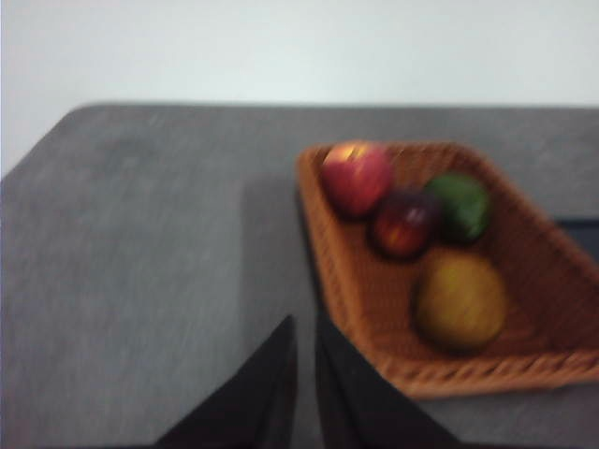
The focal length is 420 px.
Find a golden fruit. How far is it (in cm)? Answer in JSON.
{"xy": [460, 300], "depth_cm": 27.9}
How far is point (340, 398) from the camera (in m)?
0.08
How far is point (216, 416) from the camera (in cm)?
7.4
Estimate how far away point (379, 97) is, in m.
0.72
